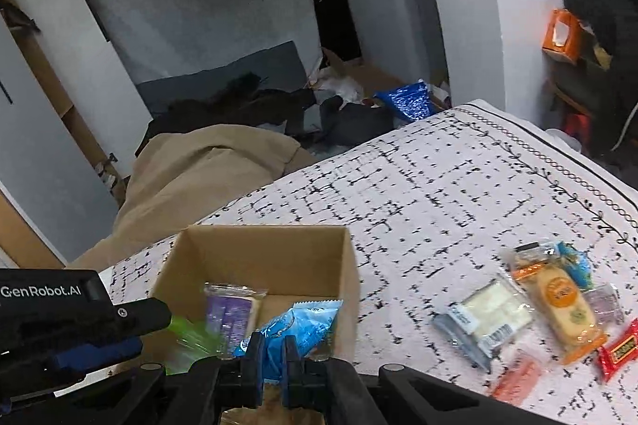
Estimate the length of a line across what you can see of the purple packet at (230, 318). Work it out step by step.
Real size ≈ 4.7 cm
Opposite edges: (205, 312), (254, 325)
Apparent size = sqrt((254 - 205)^2 + (325 - 312)^2) = 51 px
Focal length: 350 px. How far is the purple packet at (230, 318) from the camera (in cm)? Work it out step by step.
Depth = focal length * real size / apparent size = 350 * 4.7 / 51 = 32.3 cm
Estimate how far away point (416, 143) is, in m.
0.444
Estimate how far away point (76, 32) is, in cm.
120.1
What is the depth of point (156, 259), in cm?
47.3
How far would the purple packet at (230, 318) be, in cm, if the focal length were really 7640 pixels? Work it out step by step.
Depth = focal length * real size / apparent size = 7640 * 4.7 / 51 = 704.1 cm
